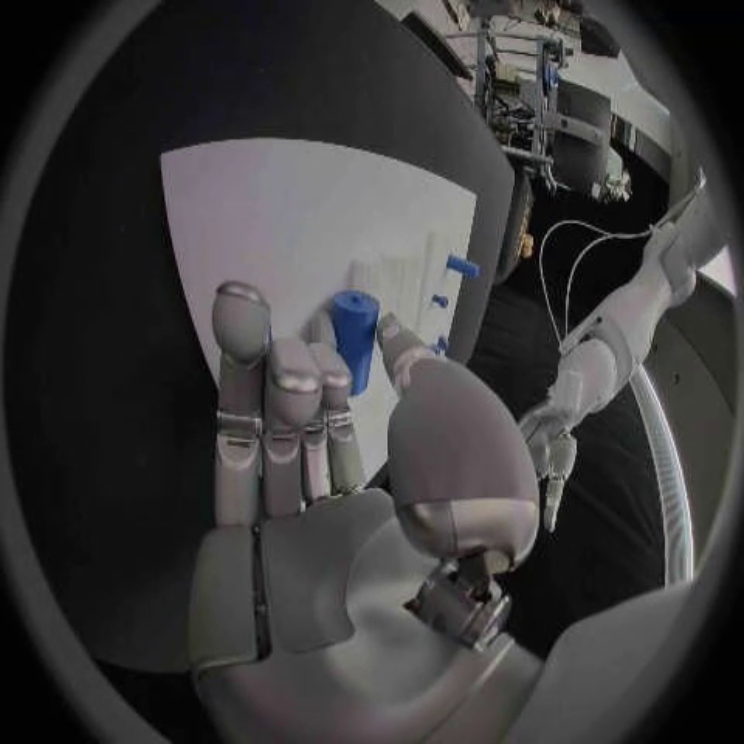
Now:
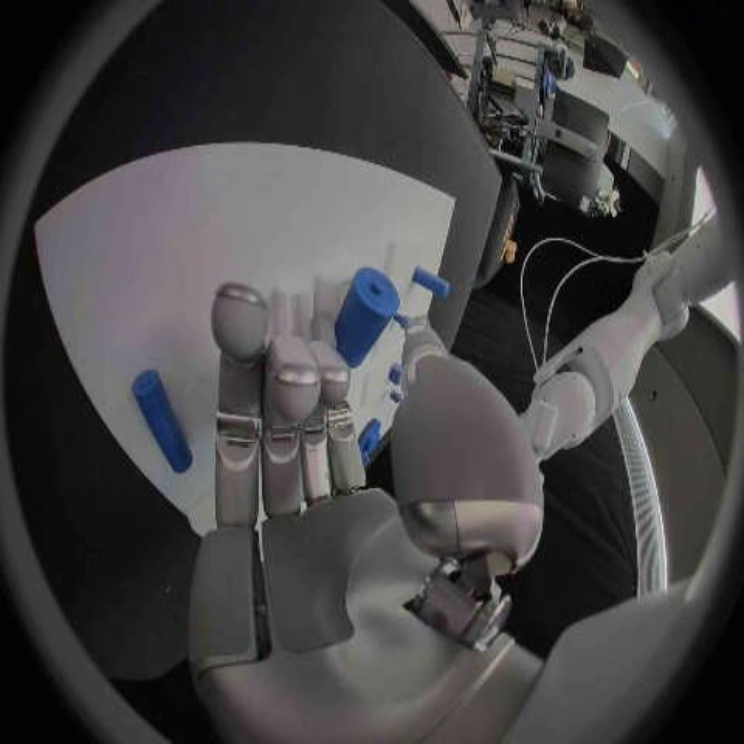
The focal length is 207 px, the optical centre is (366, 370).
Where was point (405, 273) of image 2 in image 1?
[442, 260]
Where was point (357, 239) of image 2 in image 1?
[408, 227]
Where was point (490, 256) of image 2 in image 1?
[508, 250]
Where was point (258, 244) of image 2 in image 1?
[344, 221]
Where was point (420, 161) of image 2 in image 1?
[449, 164]
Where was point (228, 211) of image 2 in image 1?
[326, 193]
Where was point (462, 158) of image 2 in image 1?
[480, 158]
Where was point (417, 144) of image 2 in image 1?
[446, 150]
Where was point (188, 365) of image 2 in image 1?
[285, 312]
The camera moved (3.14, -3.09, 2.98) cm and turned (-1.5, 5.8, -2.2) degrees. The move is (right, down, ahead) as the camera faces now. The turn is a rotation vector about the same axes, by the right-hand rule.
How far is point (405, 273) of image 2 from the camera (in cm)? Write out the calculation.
Same point in image 1: (442, 260)
Lens distortion: too large to triangulate
Depth by eye: about 20.9 cm
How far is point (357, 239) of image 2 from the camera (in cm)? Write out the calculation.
Same point in image 1: (408, 227)
Lens distortion: too large to triangulate
Depth by eye: about 13.9 cm
